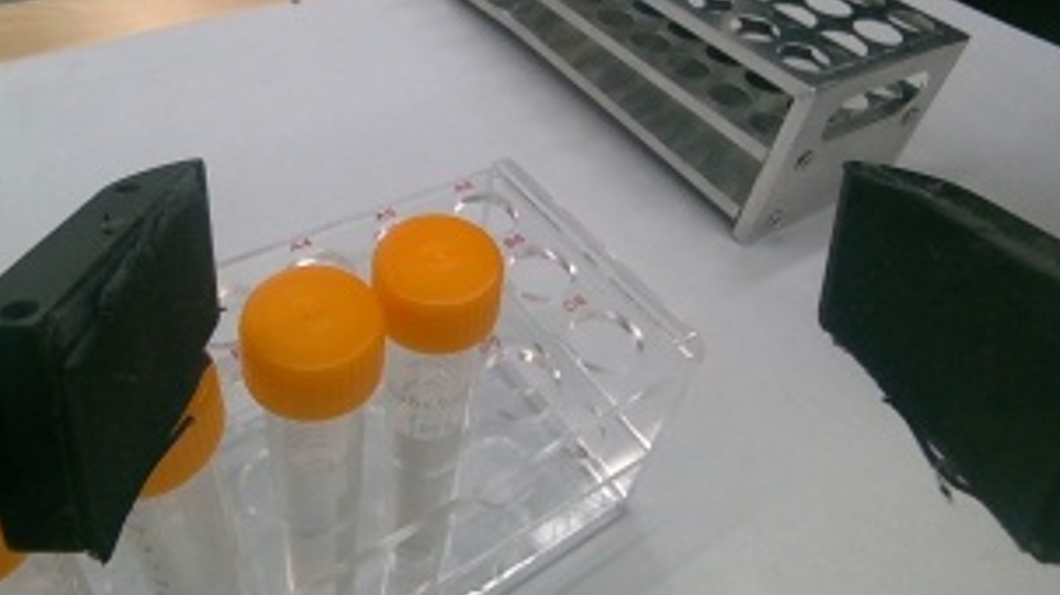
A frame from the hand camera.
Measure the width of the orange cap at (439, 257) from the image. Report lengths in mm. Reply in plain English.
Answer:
19 mm, roughly.
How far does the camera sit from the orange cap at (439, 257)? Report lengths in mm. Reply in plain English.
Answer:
Depth: 117 mm.
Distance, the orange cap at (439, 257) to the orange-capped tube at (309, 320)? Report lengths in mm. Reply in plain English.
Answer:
Just about 23 mm.
